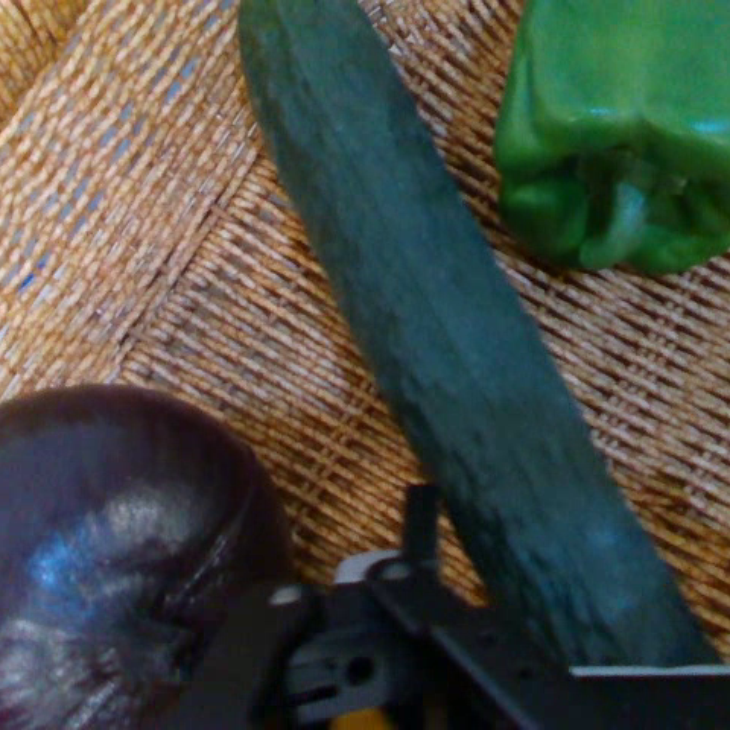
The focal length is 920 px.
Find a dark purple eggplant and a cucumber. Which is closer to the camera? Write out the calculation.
Dark purple eggplant: at (87, 548), depth ≈ 16.9 cm
Cucumber: at (426, 320), depth ≈ 19.5 cm
Depths: 16.9 < 19.5
Closer to the camera: dark purple eggplant
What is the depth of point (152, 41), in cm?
23.5
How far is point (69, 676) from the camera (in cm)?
16.5
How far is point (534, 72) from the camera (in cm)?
20.1
